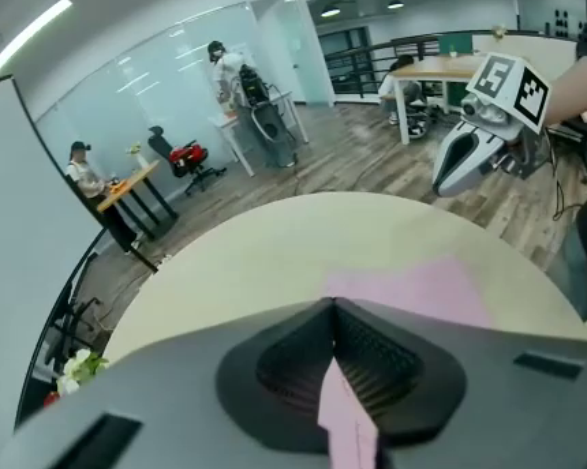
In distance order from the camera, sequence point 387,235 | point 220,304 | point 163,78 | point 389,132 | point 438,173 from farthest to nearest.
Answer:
point 163,78 > point 389,132 > point 220,304 > point 387,235 > point 438,173

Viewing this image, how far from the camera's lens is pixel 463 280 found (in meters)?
0.246

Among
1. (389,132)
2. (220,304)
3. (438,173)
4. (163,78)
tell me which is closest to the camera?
(438,173)

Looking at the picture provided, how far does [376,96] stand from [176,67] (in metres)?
3.272

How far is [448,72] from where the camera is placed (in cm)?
90.4

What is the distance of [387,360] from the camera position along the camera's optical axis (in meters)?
0.074

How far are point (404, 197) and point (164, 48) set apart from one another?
12.206 ft

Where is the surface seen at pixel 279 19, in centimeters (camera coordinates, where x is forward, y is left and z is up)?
(280.0, 48.6, 419.9)

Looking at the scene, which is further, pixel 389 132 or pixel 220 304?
pixel 389 132

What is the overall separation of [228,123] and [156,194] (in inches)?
50.48

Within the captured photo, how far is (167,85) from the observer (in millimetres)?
2390

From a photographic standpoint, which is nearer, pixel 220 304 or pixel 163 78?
pixel 220 304

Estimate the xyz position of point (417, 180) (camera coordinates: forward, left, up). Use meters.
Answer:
(1.386, -0.961, 0.402)

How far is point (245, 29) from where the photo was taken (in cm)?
229.7

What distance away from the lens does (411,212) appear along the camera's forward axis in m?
0.367

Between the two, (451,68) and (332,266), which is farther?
(451,68)

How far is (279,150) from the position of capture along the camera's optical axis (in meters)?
2.316

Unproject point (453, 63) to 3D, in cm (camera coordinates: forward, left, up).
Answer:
(100.5, -129.1, 138.5)

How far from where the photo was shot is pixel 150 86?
230.4 cm

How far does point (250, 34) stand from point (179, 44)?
111.9cm

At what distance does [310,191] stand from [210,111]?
233.0 cm

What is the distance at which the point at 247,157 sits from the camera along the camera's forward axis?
10.330 feet

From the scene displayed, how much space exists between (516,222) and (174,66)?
422.7cm
